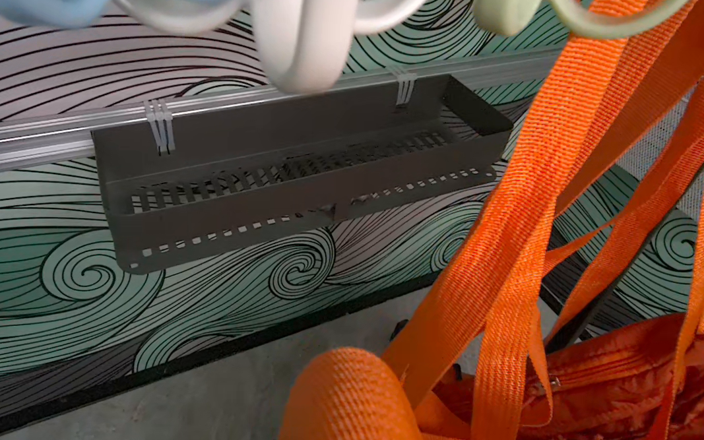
Q: hey which is further back, the point at column 83, row 78 or the point at column 215, row 320
A: the point at column 215, row 320
Q: Please report the distance between the lens and the point at column 272, row 324. Measure in meters.
A: roughly 0.747 m
Q: Does the point at column 90, row 168 lie beyond 0.22 m of the camera? (Y/N)
A: Y
Q: The point at column 83, row 78 and the point at column 215, row 320: distance? Measure in meters.
A: roughly 0.400 m
Q: what is distance of the point at column 350, row 143 to the camera
Measure in meters.
A: roughly 0.536 m
Q: From where this photo was taken, how far away is the point at column 249, row 417? Measure in meters.
A: roughly 0.610 m
